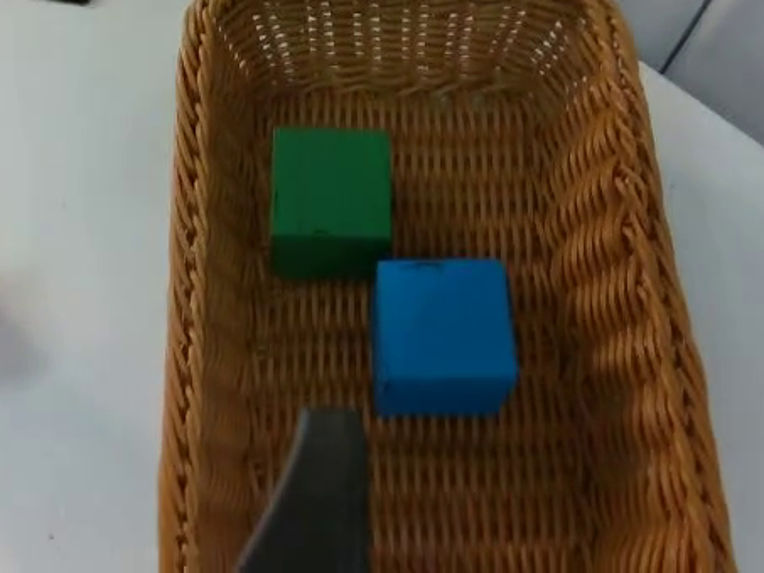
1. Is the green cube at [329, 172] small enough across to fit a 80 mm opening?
yes
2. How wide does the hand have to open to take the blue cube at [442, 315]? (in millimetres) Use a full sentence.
The blue cube at [442, 315] is approximately 53 mm in width.
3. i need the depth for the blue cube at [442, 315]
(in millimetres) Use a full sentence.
The blue cube at [442, 315] has a depth from the camera of 393 mm.
